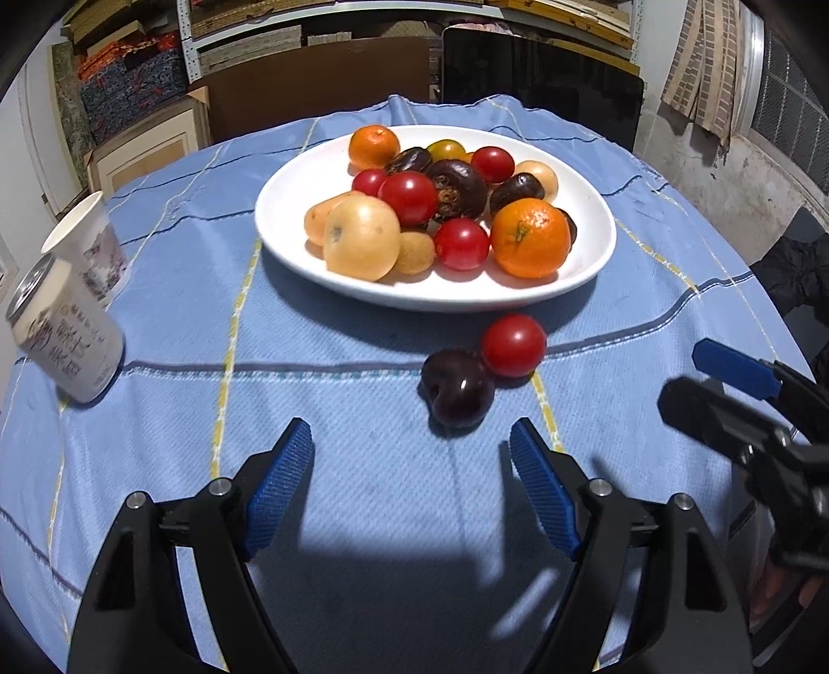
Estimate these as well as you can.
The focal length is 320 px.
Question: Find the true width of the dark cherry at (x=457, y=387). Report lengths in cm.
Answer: 2.9 centimeters

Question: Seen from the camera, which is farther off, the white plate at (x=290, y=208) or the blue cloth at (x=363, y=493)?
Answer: the white plate

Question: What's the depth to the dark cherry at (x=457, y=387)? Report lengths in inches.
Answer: 4.8 inches

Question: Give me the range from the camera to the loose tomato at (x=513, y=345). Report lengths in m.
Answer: 0.132 meters

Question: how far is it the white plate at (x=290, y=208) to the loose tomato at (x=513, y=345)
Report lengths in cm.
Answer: 18.0 centimeters

